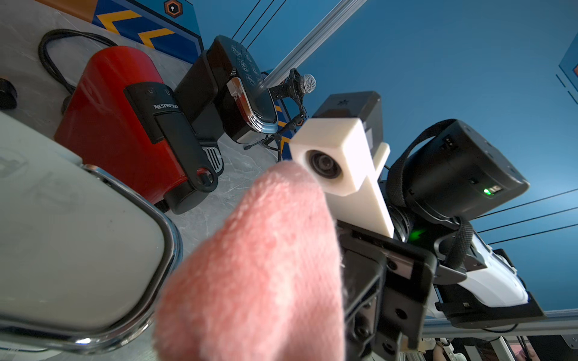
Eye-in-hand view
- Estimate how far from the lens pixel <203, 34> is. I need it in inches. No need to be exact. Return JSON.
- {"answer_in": 24}
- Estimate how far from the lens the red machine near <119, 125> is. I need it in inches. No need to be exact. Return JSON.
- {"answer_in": 10}
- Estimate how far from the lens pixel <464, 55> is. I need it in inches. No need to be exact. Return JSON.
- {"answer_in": 22}
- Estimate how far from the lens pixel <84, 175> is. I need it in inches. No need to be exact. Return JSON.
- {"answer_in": 5}
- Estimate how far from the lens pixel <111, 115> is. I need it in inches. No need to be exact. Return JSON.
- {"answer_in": 10}
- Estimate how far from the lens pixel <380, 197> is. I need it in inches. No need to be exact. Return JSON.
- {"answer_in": 4}
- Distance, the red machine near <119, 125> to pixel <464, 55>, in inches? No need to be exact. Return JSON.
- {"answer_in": 32}
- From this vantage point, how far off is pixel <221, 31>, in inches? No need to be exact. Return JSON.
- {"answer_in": 25}
